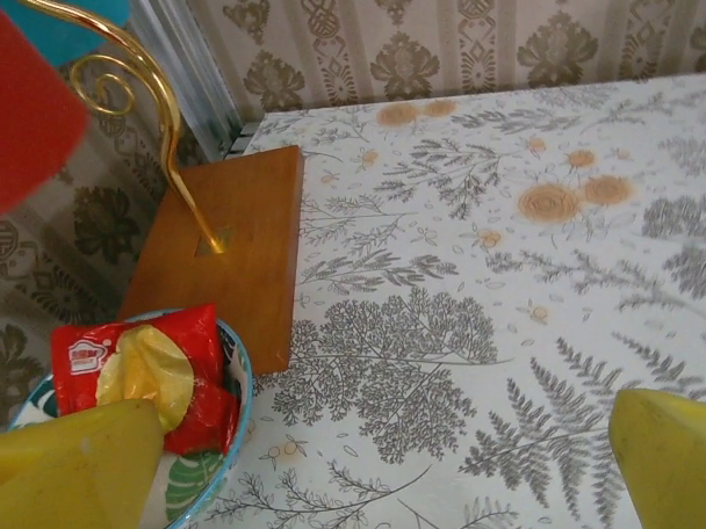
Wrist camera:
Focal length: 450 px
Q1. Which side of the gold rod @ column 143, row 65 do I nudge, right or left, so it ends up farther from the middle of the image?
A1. right

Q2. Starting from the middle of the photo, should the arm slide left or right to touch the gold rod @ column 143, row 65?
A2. left

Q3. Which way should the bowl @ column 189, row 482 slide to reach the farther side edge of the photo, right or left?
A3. right

